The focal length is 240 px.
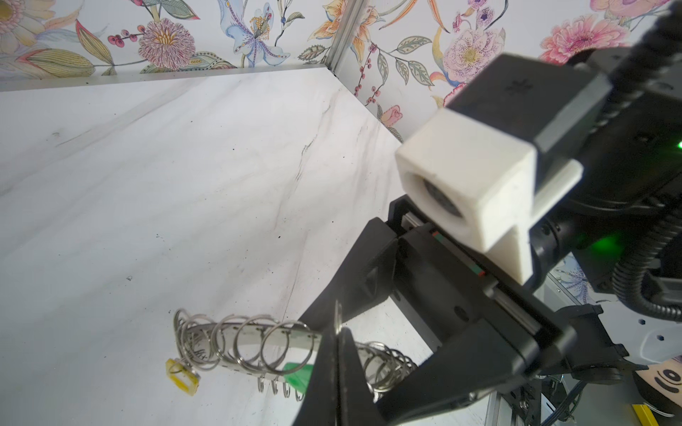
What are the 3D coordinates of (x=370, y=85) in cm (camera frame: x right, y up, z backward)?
(10.3, 34.6, -73.0)

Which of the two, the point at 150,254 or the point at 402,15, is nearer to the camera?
the point at 150,254

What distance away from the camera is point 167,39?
0.413 meters

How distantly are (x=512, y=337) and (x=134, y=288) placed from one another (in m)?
0.317

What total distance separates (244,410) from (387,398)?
20.6cm

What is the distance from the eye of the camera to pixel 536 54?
0.494 m

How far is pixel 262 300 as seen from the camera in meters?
0.292

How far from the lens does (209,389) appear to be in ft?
0.750

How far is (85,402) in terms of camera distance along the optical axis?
0.193 meters

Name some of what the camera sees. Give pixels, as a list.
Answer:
- green tag (297, 375)
- keyring (254, 334)

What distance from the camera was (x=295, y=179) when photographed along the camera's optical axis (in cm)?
41.8

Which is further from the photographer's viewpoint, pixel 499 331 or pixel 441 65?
pixel 441 65

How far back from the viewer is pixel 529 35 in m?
0.490

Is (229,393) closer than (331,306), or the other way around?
(331,306)

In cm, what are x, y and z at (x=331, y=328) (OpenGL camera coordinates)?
(-0.2, -4.4, -9.2)

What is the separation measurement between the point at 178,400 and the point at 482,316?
0.264 meters

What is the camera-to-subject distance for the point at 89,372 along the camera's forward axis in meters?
0.203

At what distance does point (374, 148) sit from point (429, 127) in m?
0.525
